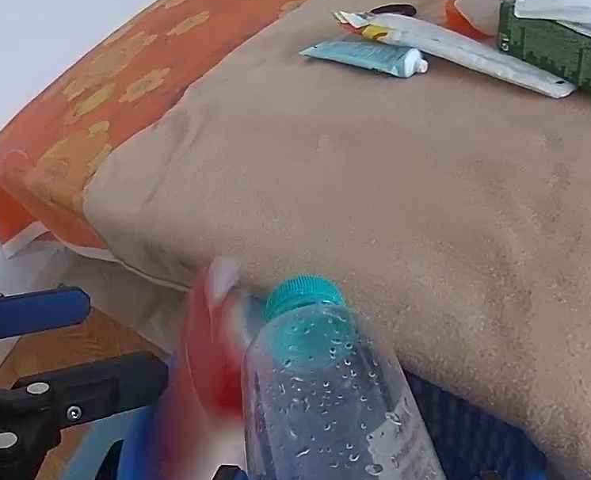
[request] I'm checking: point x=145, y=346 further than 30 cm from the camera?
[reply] Yes
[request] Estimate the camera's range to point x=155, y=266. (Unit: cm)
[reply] Approximately 34.9 cm
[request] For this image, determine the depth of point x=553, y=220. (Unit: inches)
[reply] Approximately 8.5 in
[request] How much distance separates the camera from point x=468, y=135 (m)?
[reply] Approximately 0.272 m
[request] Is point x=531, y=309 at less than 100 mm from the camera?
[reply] No
